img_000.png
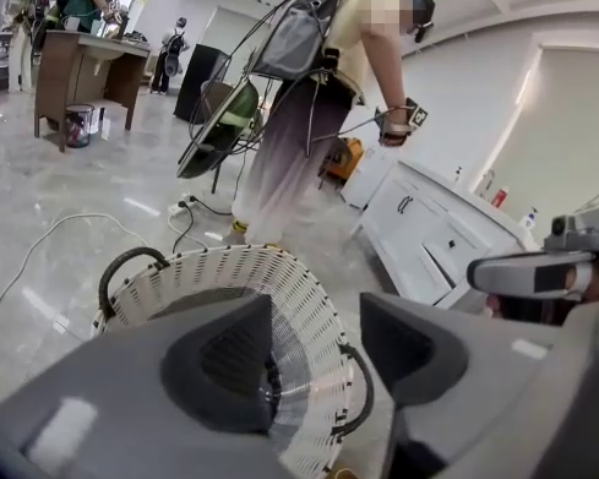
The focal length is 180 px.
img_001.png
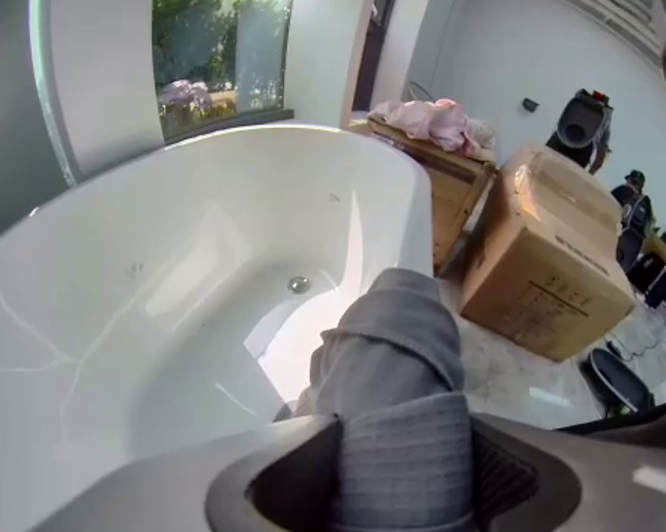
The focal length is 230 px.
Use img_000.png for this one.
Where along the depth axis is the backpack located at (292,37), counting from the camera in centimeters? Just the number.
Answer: 32.4
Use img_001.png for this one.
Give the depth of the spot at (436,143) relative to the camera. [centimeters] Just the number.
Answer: 65.0
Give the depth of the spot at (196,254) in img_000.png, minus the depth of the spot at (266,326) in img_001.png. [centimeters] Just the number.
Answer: -32.6
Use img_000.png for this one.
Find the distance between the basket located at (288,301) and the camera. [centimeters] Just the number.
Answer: 44.7
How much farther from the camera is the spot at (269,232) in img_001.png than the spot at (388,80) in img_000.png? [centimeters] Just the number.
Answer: 41.0
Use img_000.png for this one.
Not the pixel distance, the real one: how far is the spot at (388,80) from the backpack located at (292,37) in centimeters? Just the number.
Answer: 30.0
